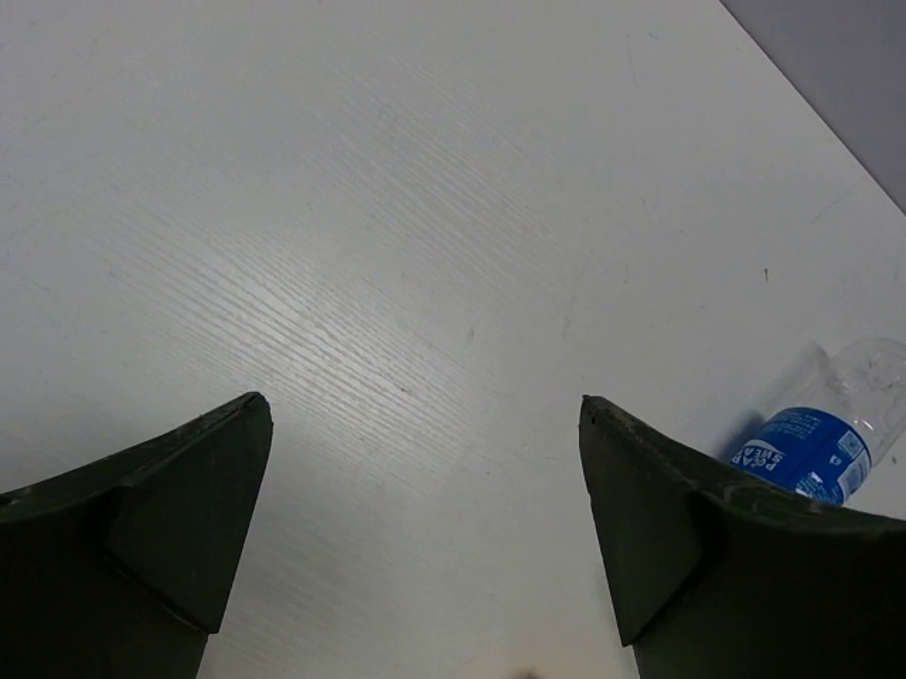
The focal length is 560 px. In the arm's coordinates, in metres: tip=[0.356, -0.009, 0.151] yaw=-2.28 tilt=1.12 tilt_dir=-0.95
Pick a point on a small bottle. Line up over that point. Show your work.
Small bottle: at (787, 446)
Going straight down, the gripper lands at: (308, 422)
Error right in the picture ≈ 0.285 m
Error up in the picture ≈ -0.011 m
Picture right, in the arm's axes = (cos(yaw), sin(yaw)) = (cos(-2.28), sin(-2.28)) = (-0.651, -0.759)
Picture up, in the arm's axes = (-sin(yaw), cos(yaw)) = (0.759, -0.651)
Move = error right × picture right + error up × picture up = 0.285 × (-0.651, -0.759) + (-0.011) × (0.759, -0.651) = (-0.194, -0.209) m
Goal = tip + move = (0.356, -0.009) + (-0.194, -0.209) = (0.162, -0.218) m
Length of the move = √((-0.194)² + (-0.209)²) = 0.285 m
Lined up already (within 0.02 m)? 0.285 ≥ 0.02, so no
